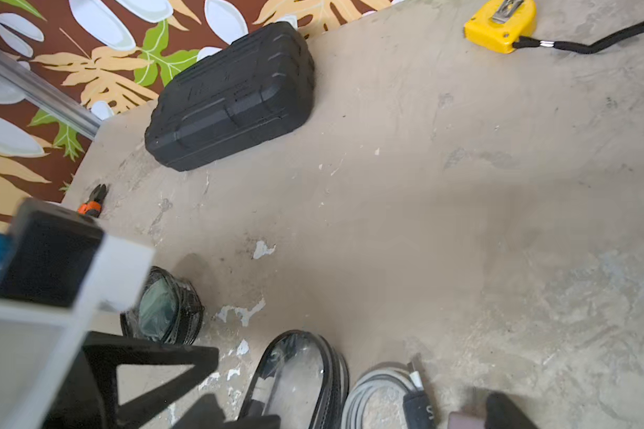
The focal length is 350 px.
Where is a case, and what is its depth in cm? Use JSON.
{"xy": [238, 99], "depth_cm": 42.6}
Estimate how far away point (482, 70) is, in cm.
36.2
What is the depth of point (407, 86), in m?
0.401
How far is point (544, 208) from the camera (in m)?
0.276
